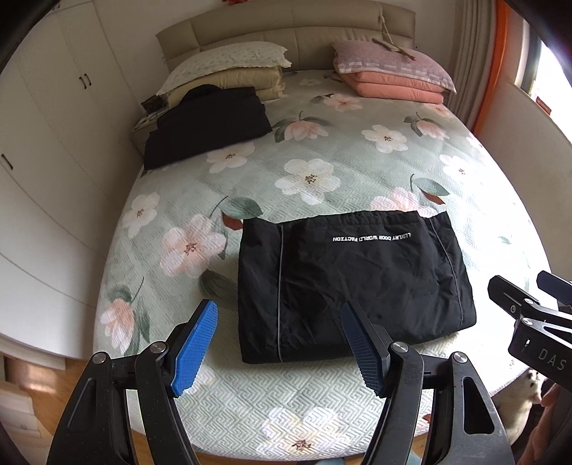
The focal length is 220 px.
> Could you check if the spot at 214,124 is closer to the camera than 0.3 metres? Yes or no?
no
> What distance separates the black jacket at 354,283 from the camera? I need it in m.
0.396
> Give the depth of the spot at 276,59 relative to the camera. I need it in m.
0.835
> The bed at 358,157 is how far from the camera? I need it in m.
0.711
